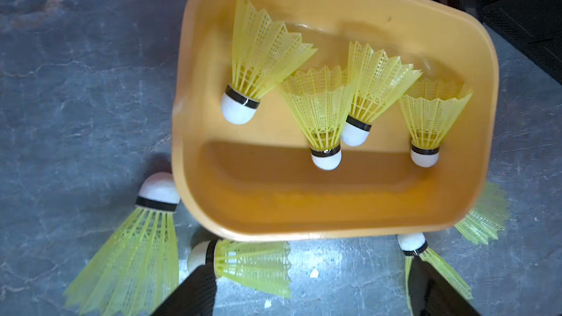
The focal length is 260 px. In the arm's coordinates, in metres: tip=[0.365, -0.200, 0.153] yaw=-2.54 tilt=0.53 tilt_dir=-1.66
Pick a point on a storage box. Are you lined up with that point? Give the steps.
Storage box: pixel (185, 122)
Going straight down, the gripper lands at: (257, 181)
Error right in the picture ≈ -0.048 m
Error up in the picture ≈ 0.051 m
Picture right, in the arm's axes = (cos(yaw), sin(yaw)) = (cos(-2.54), sin(-2.54)) = (-0.824, -0.566)
Picture up, in the arm's axes = (-sin(yaw), cos(yaw)) = (0.566, -0.824)
Move = error right × picture right + error up × picture up = -0.048 × (-0.824, -0.566) + 0.051 × (0.566, -0.824) = (0.068, -0.015) m
Target = tip + move = (0.365, -0.200) + (0.068, -0.015) = (0.433, -0.215) m
Distance to move = √(0.068² + (-0.015)²) = 0.070 m
Lined up (within 0.02 m)? 0.070 ≥ 0.02, so no
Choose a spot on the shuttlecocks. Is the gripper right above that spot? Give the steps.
Shuttlecocks: pixel (262, 58)
Going straight down, the gripper lands at: (257, 181)
Error right in the picture ≈ -0.001 m
Error up in the picture ≈ 0.088 m
Picture right, in the arm's axes = (cos(yaw), sin(yaw)) = (cos(-2.54), sin(-2.54)) = (-0.824, -0.566)
Picture up, in the arm's axes = (-sin(yaw), cos(yaw)) = (0.566, -0.824)
Move = error right × picture right + error up × picture up = -0.001 × (-0.824, -0.566) + 0.088 × (0.566, -0.824) = (0.051, -0.072) m
Target = tip + move = (0.365, -0.200) + (0.051, -0.072) = (0.416, -0.272) m
Distance to move = √(0.051² + (-0.072)²) = 0.088 m
Lined up (within 0.02 m)? 0.088 ≥ 0.02, so no
